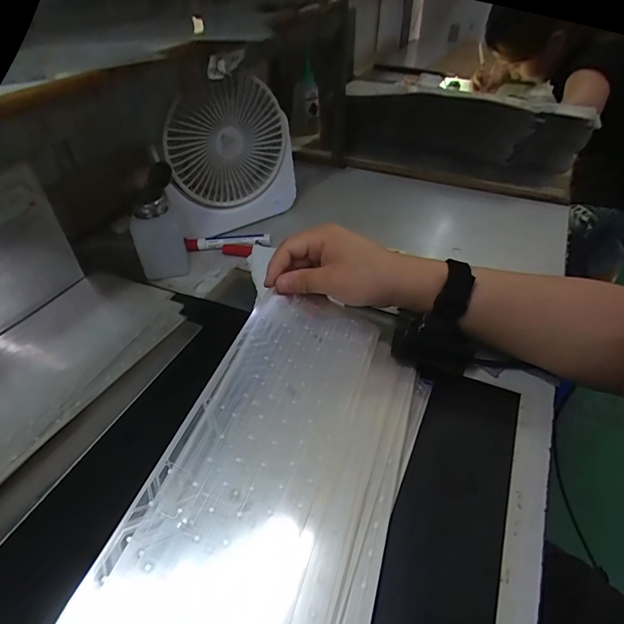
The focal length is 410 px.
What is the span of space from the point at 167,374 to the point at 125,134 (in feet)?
1.217

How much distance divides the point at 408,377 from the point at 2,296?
417mm

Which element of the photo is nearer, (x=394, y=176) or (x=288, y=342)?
(x=288, y=342)

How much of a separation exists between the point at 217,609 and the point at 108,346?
0.253 m

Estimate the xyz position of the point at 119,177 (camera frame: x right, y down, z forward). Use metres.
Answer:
(-0.314, -0.218, 0.661)

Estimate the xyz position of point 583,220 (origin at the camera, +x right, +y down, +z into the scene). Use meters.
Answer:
(0.719, -0.242, 1.078)

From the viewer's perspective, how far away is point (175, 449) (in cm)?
29.5

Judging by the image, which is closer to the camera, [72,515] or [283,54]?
[72,515]

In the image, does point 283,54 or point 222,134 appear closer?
point 222,134

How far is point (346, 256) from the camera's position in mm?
362

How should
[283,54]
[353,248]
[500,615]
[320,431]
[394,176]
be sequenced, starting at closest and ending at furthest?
[500,615] < [320,431] < [353,248] < [394,176] < [283,54]

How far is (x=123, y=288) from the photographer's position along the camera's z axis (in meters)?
0.479

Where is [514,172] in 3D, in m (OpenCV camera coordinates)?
(0.349, -0.240, 0.700)

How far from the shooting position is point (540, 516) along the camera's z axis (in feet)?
0.969

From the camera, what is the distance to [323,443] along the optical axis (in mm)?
321

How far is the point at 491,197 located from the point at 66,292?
63.6cm

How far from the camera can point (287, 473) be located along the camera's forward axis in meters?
0.302

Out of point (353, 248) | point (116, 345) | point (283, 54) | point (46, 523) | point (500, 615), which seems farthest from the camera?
point (283, 54)

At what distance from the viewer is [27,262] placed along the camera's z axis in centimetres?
42.7

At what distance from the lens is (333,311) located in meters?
0.398

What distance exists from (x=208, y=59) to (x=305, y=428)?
1.113 feet

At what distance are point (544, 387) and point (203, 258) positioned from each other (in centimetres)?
43.3

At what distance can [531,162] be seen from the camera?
0.695 metres
